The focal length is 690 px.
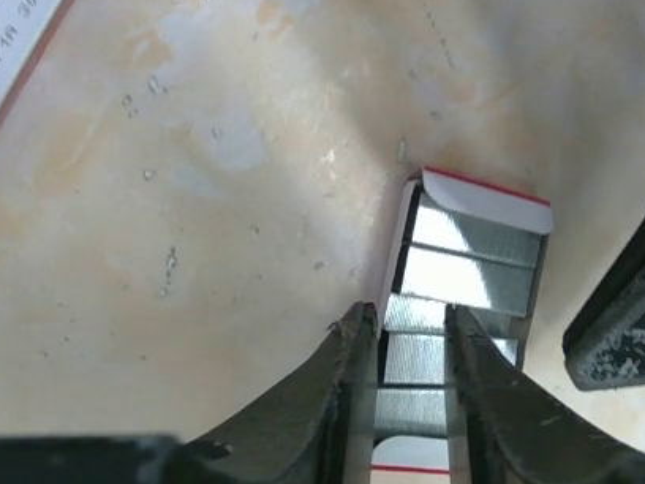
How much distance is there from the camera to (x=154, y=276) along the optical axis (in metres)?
0.154

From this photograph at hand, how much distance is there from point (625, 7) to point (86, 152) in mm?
148

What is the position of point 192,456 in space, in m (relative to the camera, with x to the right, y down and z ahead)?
(-0.007, 0.012, 0.041)

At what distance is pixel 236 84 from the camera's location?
157 mm

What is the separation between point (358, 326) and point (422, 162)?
0.058m

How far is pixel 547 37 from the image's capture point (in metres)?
0.179

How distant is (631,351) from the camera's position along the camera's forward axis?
14.7cm

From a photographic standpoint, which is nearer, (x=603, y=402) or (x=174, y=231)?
(x=174, y=231)

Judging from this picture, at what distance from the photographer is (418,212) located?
6.32 inches

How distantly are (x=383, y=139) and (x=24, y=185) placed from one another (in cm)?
7.9

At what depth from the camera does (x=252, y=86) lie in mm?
158

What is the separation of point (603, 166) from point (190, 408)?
127mm

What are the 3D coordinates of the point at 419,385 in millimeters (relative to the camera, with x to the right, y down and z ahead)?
(24, 35, 164)

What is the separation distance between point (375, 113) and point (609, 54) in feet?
0.242

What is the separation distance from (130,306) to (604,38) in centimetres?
14.3

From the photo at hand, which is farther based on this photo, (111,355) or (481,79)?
(481,79)

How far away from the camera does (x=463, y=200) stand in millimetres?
163

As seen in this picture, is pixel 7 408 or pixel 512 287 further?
pixel 512 287

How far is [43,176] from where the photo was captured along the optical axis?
0.147 m

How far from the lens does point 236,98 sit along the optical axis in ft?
0.515

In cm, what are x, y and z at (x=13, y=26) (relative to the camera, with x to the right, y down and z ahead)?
(-5.7, -4.0, 13.4)
